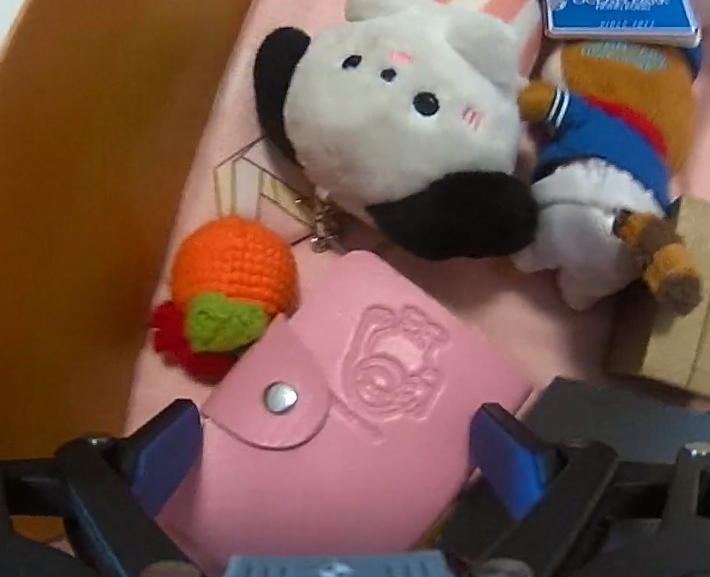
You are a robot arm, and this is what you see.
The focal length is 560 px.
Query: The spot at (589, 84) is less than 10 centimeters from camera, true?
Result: No
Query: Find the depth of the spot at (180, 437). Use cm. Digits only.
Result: 11.3
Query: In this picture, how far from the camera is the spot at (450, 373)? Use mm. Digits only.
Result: 138
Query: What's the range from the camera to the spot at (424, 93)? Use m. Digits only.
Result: 0.177
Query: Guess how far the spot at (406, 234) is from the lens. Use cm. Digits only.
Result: 19.1
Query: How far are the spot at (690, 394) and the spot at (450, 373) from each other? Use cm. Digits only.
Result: 12.5
